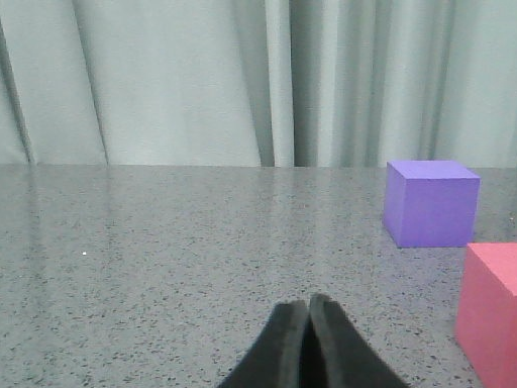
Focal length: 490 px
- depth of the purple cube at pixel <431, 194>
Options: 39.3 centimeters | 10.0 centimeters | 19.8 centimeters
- 39.3 centimeters
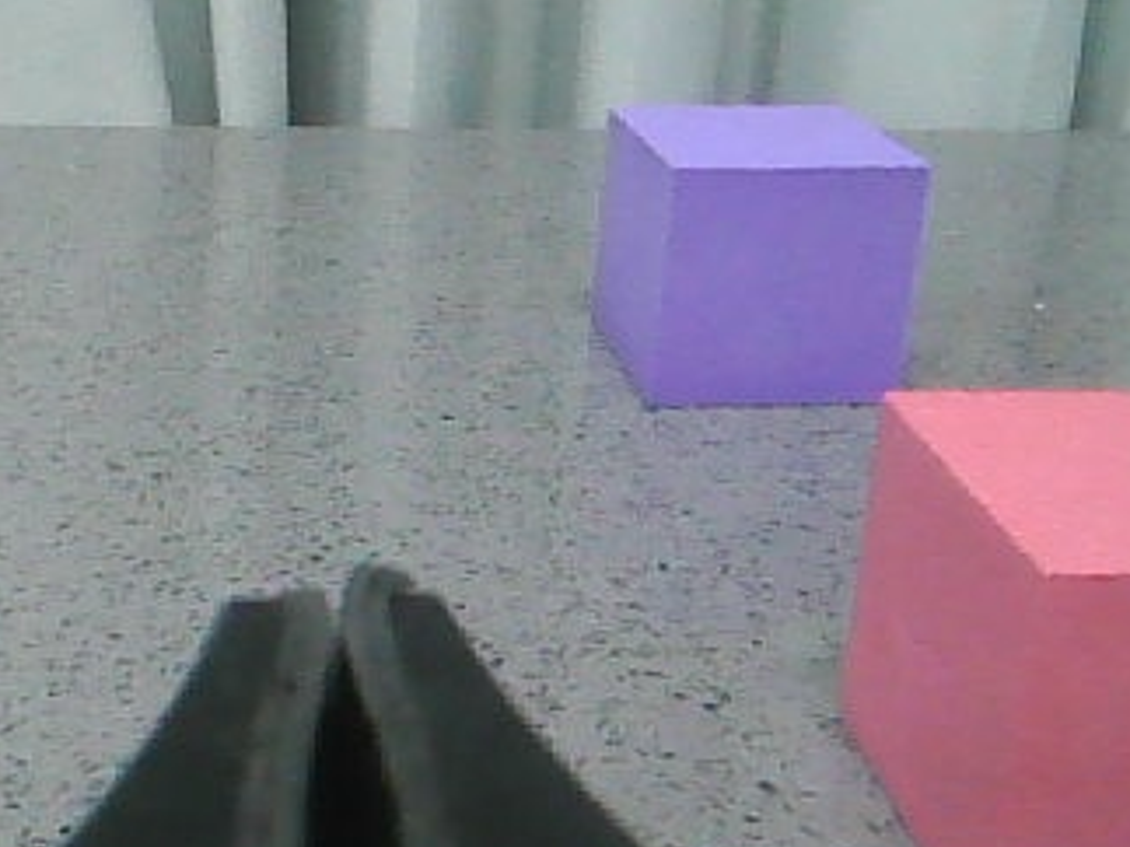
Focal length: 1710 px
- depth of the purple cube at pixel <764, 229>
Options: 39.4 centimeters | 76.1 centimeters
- 39.4 centimeters
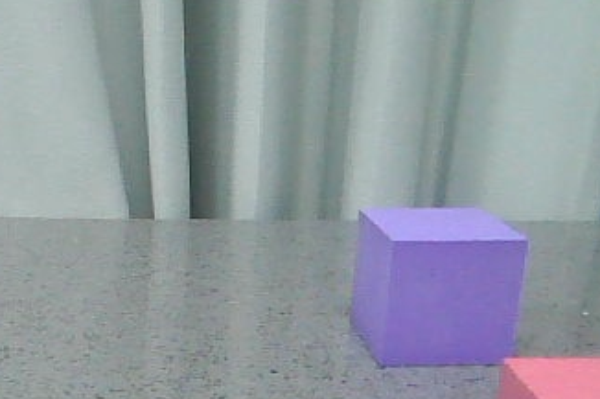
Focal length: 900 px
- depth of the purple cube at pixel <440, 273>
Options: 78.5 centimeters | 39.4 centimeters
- 39.4 centimeters
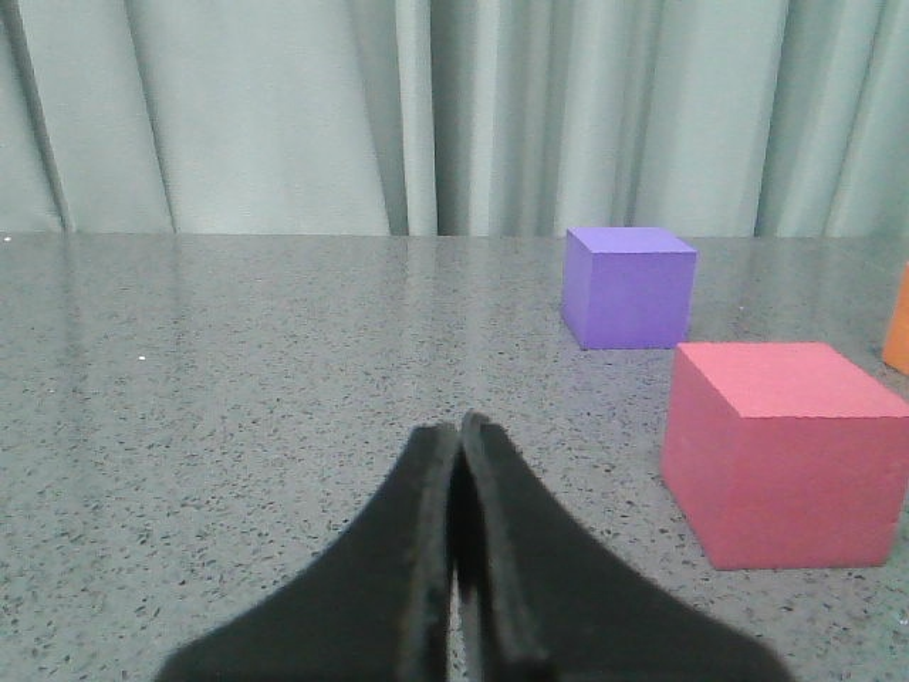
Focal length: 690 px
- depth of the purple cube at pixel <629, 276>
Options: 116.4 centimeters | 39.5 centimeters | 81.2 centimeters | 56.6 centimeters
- 39.5 centimeters
